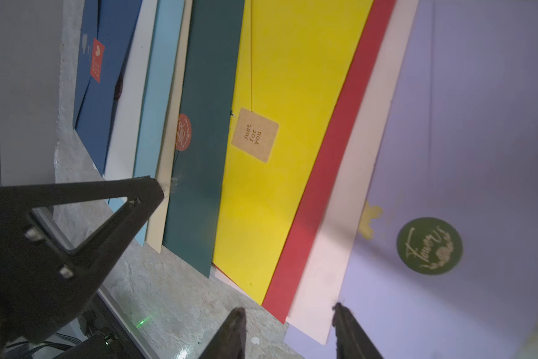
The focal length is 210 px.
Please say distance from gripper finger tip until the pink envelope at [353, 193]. 7.6 cm
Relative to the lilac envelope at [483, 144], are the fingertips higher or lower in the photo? lower
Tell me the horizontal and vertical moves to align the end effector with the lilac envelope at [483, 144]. 9.5 cm to the right / 6.4 cm up
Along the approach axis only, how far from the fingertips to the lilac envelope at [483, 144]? 4.0 cm
